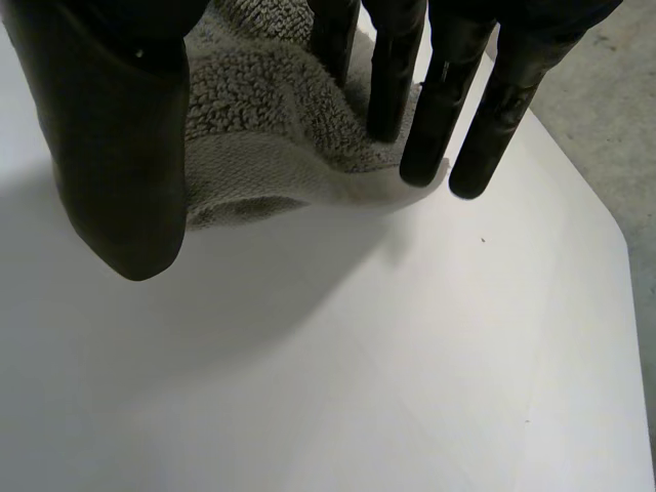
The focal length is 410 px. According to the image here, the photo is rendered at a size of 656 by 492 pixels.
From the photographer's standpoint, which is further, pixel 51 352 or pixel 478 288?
pixel 478 288

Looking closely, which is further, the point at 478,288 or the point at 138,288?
the point at 478,288

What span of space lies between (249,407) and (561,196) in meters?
0.429

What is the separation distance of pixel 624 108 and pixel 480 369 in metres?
0.498

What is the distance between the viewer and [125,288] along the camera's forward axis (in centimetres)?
11.6

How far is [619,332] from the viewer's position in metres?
0.364

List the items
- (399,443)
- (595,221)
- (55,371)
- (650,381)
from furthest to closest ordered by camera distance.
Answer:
(650,381), (595,221), (399,443), (55,371)

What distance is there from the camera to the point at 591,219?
477 mm

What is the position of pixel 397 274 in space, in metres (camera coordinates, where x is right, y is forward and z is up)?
(0.035, 0.192, -0.015)

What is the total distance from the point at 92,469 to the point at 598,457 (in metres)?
0.275

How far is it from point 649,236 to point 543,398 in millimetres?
480

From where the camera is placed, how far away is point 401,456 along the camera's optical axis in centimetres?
14.8

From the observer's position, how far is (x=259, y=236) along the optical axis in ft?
0.499

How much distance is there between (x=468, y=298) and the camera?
0.721 ft

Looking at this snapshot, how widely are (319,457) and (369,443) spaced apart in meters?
0.022

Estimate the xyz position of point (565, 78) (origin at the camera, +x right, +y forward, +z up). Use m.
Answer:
(0.320, 0.532, 0.218)

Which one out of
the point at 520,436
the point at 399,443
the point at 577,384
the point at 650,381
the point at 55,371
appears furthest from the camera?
the point at 650,381

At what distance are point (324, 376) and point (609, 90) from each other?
0.575 m

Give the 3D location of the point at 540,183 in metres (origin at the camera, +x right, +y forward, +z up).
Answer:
(0.217, 0.404, 0.059)

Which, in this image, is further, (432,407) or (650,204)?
(650,204)

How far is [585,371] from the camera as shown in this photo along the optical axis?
0.913 ft

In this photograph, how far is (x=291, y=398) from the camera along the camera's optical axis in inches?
5.16

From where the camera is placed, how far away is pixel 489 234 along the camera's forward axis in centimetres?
26.8
